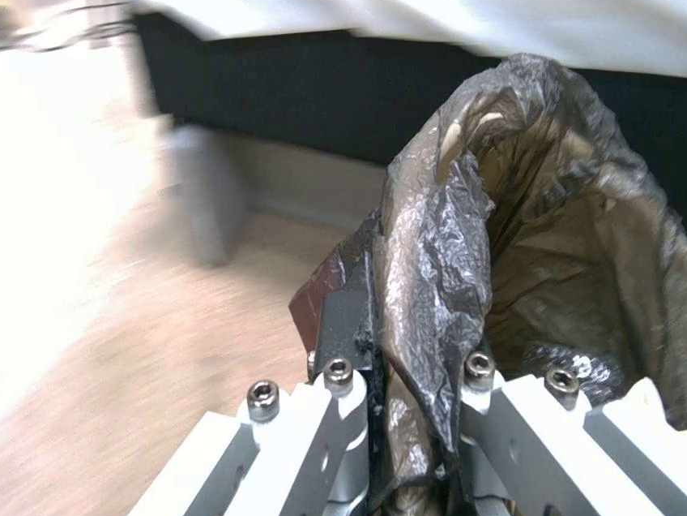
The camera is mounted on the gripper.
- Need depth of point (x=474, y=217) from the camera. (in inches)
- Approx. 5.1 inches.
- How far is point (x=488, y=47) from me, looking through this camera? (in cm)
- Approx. 34.3 centimeters.
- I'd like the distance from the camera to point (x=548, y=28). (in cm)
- Approx. 32.8 centimeters.
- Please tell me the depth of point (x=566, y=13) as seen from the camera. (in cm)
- Approx. 31.8 centimeters.
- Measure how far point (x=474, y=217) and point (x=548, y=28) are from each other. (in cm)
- Approx. 27.6 centimeters.
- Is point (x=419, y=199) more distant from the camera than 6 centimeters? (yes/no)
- Yes.
